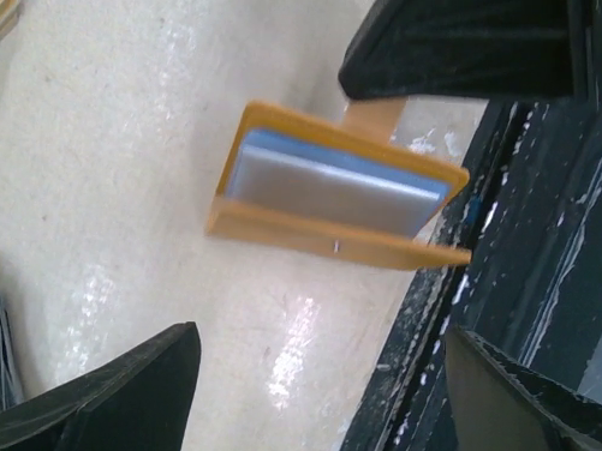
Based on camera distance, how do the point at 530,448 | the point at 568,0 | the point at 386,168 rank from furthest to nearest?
the point at 386,168
the point at 568,0
the point at 530,448

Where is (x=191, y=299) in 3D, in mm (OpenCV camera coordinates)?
(-54, 37, 264)

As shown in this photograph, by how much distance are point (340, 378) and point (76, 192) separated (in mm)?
167

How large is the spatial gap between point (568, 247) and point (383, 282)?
0.394 ft

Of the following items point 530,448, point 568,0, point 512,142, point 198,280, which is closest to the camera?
point 530,448

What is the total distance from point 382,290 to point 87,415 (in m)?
0.219

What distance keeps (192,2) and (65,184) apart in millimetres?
101

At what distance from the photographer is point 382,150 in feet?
0.680

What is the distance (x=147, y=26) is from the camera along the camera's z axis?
244mm

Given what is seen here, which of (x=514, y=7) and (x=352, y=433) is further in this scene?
(x=352, y=433)

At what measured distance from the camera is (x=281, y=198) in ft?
0.717

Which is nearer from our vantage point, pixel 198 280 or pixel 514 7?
pixel 514 7

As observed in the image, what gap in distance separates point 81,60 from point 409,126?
161mm

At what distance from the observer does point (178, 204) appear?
0.257 meters

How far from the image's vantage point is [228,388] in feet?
0.901

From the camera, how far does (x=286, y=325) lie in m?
0.277

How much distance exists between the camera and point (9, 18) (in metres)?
0.227

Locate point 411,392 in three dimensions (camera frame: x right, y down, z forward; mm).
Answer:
(66, 100, 299)

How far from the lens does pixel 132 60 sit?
244 mm

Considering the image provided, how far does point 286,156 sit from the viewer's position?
0.208 meters

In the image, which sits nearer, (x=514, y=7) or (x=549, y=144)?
(x=514, y=7)

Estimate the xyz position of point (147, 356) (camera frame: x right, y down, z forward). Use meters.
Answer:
(-0.033, 0.029, 0.114)

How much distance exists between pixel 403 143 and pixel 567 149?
0.344 ft
